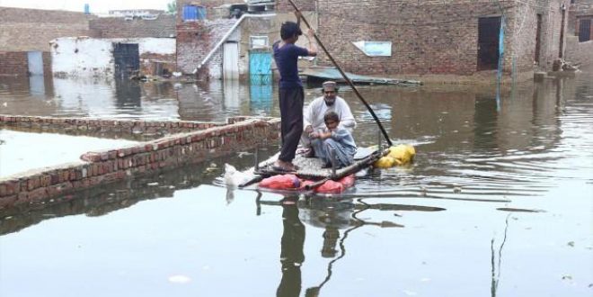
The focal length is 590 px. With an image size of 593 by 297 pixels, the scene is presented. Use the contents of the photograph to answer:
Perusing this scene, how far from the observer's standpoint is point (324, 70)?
25453mm

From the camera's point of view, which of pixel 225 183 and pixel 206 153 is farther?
pixel 206 153

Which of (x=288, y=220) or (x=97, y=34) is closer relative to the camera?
(x=288, y=220)

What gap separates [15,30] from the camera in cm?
3959

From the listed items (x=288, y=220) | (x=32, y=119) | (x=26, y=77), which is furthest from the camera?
(x=26, y=77)

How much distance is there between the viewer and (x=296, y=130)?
22.9 feet

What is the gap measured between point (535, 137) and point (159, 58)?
1012 inches

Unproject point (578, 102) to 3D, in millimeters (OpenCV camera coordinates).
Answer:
(7702, -1265, 16266)

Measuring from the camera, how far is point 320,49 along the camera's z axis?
25.7 metres

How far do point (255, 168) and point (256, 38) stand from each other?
2279 centimetres

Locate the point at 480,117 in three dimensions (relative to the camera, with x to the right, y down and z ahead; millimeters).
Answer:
(4093, -690, 13250)

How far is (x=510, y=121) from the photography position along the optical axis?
12.5 m

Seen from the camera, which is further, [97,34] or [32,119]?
[97,34]

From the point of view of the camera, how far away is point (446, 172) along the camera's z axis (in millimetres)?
7512

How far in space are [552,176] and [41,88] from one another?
2290 centimetres

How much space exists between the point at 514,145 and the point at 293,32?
4.59 metres

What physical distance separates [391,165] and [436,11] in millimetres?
17677

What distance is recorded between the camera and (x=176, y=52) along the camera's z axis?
1240 inches

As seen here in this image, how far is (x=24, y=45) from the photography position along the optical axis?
40000mm

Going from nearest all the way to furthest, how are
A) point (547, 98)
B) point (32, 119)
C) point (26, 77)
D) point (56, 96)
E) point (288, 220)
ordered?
1. point (288, 220)
2. point (32, 119)
3. point (547, 98)
4. point (56, 96)
5. point (26, 77)

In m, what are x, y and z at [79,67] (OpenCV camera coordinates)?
(-12.95, -4.85, 35.50)

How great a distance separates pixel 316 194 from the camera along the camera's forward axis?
6430 mm

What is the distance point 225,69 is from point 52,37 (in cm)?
1814
